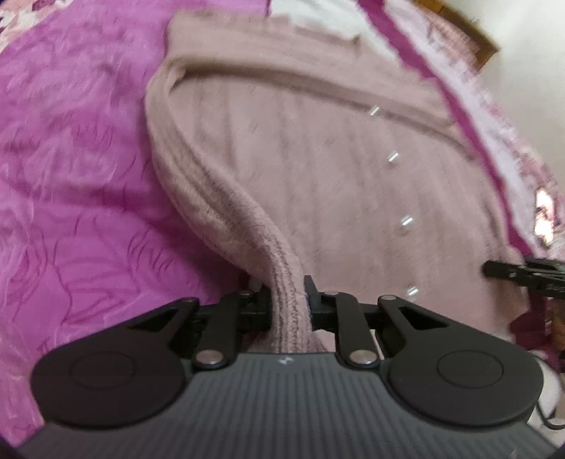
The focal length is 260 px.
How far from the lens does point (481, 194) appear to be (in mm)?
302

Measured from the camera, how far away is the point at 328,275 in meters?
0.173

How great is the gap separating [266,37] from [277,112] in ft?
0.537

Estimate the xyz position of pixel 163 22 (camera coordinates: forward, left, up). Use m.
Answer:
(0.243, 0.161, 0.256)

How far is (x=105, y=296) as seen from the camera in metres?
0.102

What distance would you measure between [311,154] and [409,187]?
4.11 inches

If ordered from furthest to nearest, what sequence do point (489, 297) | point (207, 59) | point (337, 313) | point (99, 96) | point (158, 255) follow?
point (489, 297) > point (207, 59) > point (99, 96) > point (158, 255) > point (337, 313)

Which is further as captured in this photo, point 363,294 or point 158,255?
point 363,294

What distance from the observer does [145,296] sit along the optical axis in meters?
0.115

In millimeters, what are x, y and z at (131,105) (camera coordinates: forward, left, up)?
(169, 124, 90)

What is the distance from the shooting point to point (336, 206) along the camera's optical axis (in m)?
0.194

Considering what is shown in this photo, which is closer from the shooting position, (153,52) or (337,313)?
(337,313)

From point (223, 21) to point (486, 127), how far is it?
614mm

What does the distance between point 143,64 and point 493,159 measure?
0.594 m

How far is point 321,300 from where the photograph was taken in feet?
0.334

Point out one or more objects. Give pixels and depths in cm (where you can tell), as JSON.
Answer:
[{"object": "magenta rose-pattern blanket", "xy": [70, 177], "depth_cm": 12.7}, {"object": "dusty-pink cable-knit cardigan", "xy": [317, 169]}]

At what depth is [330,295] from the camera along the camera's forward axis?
10.1 centimetres

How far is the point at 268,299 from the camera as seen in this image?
3.95 inches
